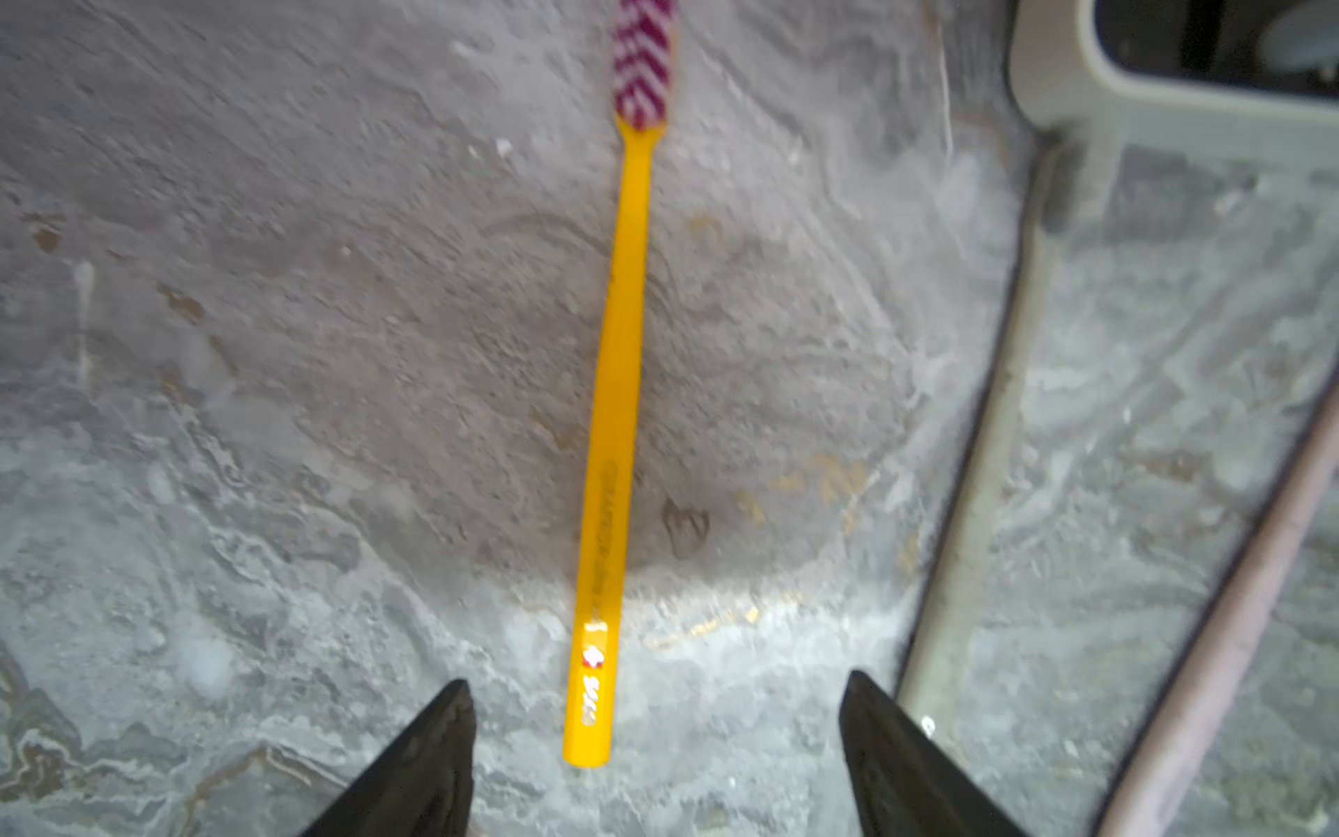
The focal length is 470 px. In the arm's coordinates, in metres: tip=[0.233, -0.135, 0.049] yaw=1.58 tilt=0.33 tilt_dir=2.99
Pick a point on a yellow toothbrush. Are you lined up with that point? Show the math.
Yellow toothbrush: at (644, 27)
Where the gripper would land: (650, 598)
Error right in the image ≈ -0.001 m
Error up in the image ≈ 0.133 m
Image right, in the arm's axes = (cos(yaw), sin(yaw)) = (cos(1.58), sin(1.58)) = (-0.009, 1.000)
Image up, in the arm's axes = (-sin(yaw), cos(yaw)) = (-1.000, -0.009)
Move = error right × image right + error up × image up = -0.001 × (-0.009, 1.000) + 0.133 × (-1.000, -0.009) = (-0.133, -0.002) m
Target = tip + move = (0.233, -0.135) + (-0.133, -0.002) = (0.100, -0.137) m
Length of the move = √((-0.133)² + (-0.002)²) = 0.133 m
Lined up (within 0.02 m)? 0.133 ≥ 0.02, so no
